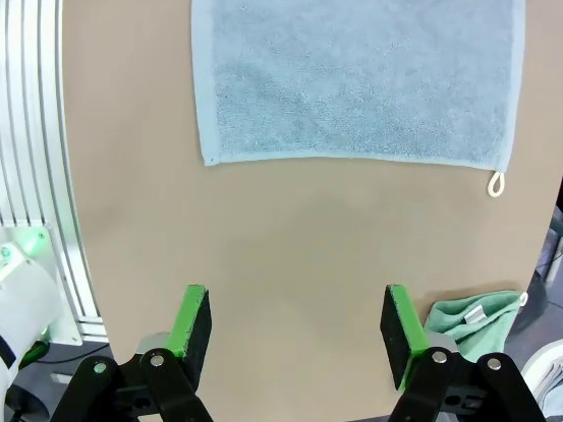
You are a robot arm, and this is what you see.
In this picture, how far from the camera is the surface at column 107, row 97? In cm, please.

31.0 cm

how far away is the surface at column 230, row 36 from the camera in this shot
In cm, please.

30.2 cm

When you look at this photo, can you tell me which of the two, the surface at column 394, row 282 or the surface at column 551, row 321, is positioned farther away from the camera that took it?

the surface at column 551, row 321

Please determine how far apart the surface at column 551, row 321 and the surface at column 230, row 36 are. In cm, please.

244.0 cm

Measure the straight-line distance from the surface at column 225, row 138 to the surface at column 107, row 97. In cm, please.

12.2 cm

Checking: how far is the surface at column 275, row 122 from my camera right now? In cm, please.

33.7 cm

What's the distance to the surface at column 225, row 138 from the camera position? In cm, please.

33.8 cm

